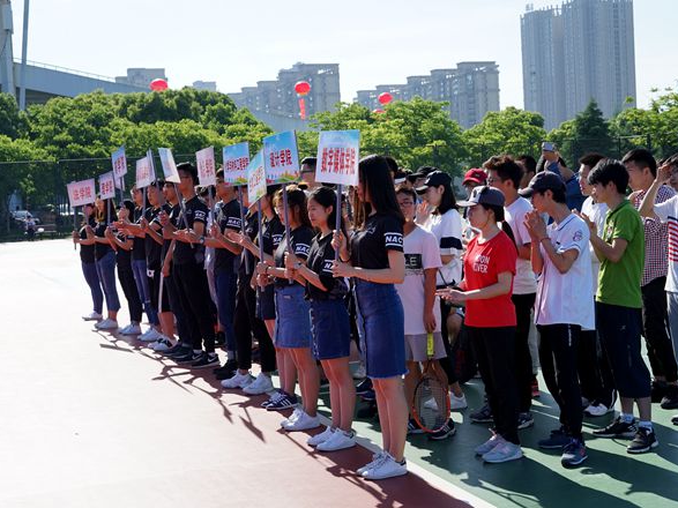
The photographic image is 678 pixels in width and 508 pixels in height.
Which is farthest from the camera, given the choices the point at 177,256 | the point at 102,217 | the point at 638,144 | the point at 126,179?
the point at 126,179

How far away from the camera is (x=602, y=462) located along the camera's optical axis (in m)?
6.10

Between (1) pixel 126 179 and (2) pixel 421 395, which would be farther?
(1) pixel 126 179

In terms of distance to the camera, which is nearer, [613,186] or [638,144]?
[613,186]

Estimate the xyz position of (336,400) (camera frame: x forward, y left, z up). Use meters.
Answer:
(6.72, 0.02, -1.06)

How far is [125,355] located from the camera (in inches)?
439

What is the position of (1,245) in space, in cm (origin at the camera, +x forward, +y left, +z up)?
(3310, 1203, 31)

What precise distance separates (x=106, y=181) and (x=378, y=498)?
8.38 metres

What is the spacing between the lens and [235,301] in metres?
9.50

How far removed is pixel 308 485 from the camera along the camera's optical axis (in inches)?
234

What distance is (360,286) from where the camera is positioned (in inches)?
231

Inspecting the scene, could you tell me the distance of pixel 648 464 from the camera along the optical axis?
5.99 meters

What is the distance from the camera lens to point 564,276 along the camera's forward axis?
6.14m

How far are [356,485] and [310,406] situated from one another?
1.54 meters

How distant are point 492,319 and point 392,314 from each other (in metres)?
0.75

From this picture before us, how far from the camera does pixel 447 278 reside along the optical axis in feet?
24.4

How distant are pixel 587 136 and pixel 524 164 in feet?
185

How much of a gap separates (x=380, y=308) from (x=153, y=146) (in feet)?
133

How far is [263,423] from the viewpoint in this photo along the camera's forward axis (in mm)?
7639

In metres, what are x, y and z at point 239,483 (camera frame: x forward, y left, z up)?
(6.07, 0.65, -1.50)

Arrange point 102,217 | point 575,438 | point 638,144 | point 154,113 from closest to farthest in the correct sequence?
point 575,438
point 102,217
point 638,144
point 154,113

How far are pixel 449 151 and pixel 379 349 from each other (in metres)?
34.4

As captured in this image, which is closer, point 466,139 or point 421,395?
point 421,395
